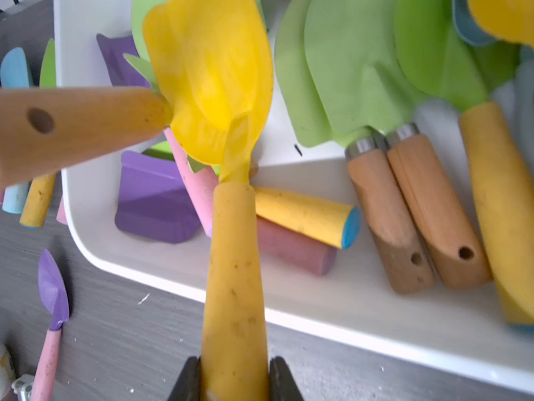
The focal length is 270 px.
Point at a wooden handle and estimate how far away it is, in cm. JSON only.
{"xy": [2, 137], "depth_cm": 7.8}
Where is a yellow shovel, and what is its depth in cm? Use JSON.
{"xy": [205, 37], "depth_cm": 12.3}
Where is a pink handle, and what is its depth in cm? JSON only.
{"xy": [48, 360], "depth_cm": 37.5}
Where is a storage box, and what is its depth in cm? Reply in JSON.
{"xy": [439, 328], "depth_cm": 12.7}
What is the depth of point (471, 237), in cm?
13.4
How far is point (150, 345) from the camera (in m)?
0.303
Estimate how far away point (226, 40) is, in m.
0.119
